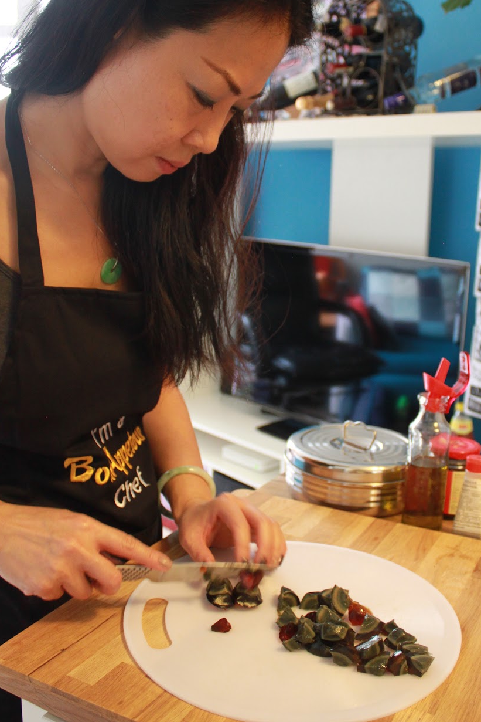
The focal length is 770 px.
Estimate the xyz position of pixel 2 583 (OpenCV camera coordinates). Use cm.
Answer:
(-29, 27, 95)

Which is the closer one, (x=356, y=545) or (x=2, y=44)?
(x=356, y=545)

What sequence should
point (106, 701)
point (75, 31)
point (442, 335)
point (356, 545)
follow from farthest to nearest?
point (442, 335), point (356, 545), point (75, 31), point (106, 701)

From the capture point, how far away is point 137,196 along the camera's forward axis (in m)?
1.05

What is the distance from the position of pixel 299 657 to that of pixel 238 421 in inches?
83.7

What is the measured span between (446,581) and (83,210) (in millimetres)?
647

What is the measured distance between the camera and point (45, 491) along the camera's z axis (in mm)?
944

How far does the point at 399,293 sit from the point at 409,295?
4 cm

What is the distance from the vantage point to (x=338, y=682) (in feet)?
2.37

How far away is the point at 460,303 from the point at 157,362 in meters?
1.28

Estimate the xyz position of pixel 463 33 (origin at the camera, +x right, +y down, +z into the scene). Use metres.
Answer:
(0.67, -0.98, 2.27)

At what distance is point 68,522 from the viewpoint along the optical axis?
0.79m

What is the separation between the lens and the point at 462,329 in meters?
2.08

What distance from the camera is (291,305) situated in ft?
8.94

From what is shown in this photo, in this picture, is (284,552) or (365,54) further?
(365,54)

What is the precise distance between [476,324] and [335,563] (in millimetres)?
1118

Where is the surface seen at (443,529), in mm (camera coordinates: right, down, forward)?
(289, 240, 1093)

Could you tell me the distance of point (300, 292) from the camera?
2.63 m

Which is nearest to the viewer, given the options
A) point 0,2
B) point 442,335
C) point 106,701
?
point 106,701

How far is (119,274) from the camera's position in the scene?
3.38ft

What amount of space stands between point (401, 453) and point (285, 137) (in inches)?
58.3

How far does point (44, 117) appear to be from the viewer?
3.06 feet
